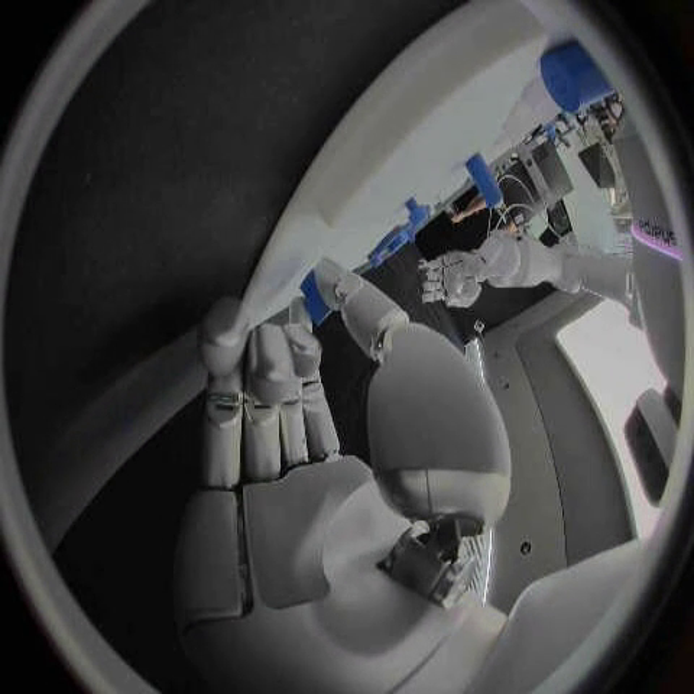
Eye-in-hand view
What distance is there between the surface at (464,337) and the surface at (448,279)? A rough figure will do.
roughly 2.62 m
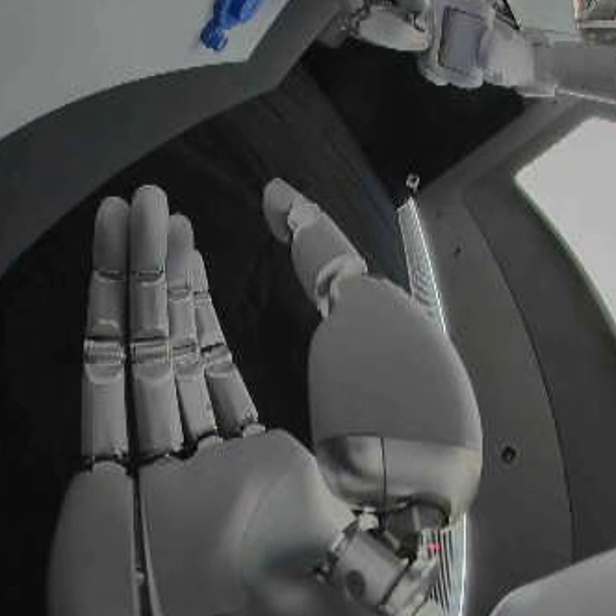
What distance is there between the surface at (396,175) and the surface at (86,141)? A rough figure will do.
roughly 2.77 m
